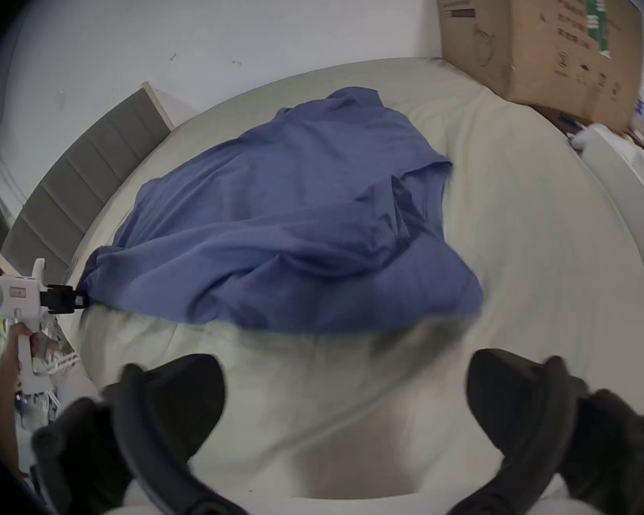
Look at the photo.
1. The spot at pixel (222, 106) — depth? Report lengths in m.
The depth is 0.799 m.
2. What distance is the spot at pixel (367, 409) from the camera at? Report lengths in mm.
The spot at pixel (367, 409) sits about 119 mm away.
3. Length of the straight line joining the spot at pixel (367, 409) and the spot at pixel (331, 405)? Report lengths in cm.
It comes to 2.4 cm.
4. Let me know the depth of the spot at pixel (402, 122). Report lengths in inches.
The spot at pixel (402, 122) sits about 10.6 in away.
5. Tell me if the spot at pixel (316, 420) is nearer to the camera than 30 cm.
yes
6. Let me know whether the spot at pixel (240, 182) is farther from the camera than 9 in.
yes
